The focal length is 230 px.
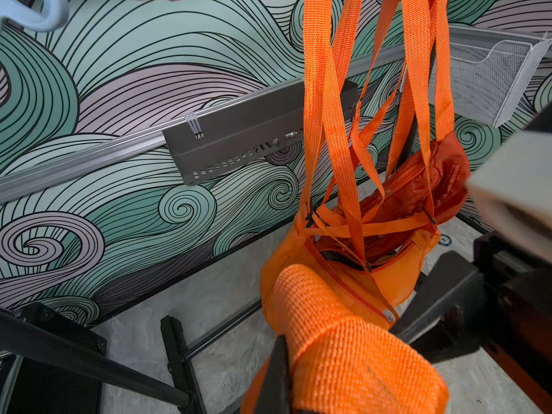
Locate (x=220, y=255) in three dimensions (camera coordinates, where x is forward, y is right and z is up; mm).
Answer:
(766, -177, -147)

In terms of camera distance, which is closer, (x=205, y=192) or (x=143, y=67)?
(x=143, y=67)

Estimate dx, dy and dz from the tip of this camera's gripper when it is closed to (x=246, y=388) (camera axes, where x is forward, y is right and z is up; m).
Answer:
(0.395, -0.068, -0.306)

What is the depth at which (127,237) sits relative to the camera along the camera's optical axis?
61.1cm

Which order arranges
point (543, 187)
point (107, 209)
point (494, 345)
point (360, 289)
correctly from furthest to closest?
point (107, 209) → point (360, 289) → point (494, 345) → point (543, 187)

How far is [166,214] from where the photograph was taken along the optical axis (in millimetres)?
626

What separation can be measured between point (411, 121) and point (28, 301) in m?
0.893

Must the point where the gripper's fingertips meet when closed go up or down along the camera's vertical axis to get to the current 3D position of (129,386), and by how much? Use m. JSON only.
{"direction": "down", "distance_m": 0.186}

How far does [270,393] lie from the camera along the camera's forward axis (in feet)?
0.205

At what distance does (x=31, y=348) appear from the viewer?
0.773ft

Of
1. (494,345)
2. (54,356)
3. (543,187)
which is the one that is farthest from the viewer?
(54,356)

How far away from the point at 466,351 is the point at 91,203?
660 millimetres

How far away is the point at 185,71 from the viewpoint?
0.481 m

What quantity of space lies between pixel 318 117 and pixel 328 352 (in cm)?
22.6

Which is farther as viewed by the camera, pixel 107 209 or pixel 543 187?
pixel 107 209

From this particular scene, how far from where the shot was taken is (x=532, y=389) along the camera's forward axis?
112mm

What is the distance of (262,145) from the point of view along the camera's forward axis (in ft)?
1.486

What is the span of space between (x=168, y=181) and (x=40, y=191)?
0.222 meters

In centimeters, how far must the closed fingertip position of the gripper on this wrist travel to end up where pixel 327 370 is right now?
3.0

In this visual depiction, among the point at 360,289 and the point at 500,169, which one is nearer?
the point at 500,169

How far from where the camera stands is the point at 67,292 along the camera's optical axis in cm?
61.5

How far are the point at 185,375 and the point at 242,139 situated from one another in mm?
475

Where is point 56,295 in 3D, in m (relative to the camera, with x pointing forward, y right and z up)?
(0.606, -0.536, -0.203)

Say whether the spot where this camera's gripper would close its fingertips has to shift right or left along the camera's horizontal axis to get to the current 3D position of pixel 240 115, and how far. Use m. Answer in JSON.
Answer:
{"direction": "left", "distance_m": 0.085}

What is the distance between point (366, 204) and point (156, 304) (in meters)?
0.614

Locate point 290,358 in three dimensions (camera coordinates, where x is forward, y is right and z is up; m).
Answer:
(0.075, 0.005, -0.047)

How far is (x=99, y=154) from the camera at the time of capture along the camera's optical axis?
0.458 meters
